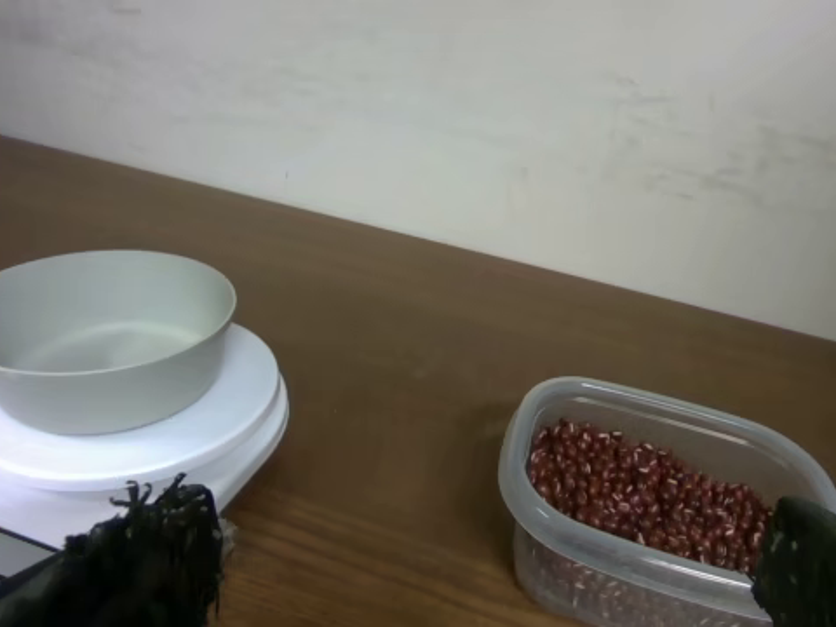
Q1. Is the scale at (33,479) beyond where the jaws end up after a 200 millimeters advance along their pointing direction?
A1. No

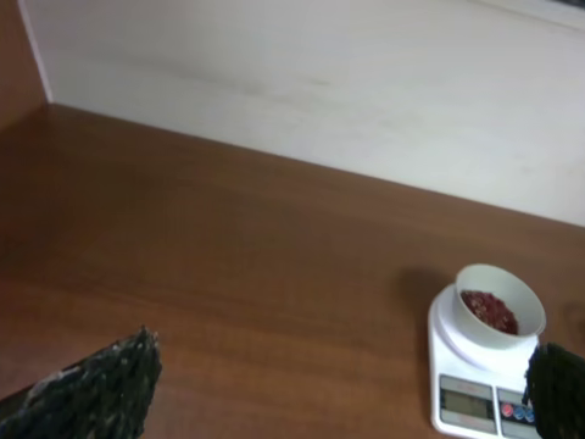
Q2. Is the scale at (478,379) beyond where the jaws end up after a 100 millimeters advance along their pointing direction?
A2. Yes

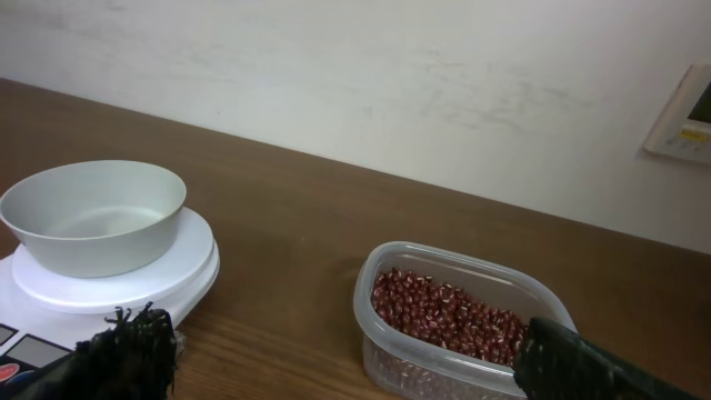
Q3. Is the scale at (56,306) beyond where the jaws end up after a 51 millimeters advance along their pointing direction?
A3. Yes

